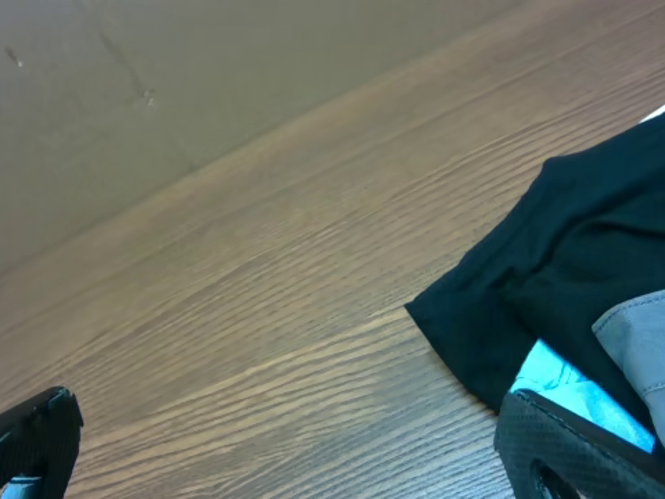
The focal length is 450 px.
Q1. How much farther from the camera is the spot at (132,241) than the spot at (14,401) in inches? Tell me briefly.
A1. Approximately 5.6 in.

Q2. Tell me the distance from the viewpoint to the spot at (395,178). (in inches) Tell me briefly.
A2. Approximately 16.5 in.

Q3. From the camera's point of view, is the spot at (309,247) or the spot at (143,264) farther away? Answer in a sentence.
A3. The spot at (143,264) is the farther one.

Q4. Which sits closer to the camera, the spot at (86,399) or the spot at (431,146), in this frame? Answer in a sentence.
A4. The spot at (86,399) is in front.

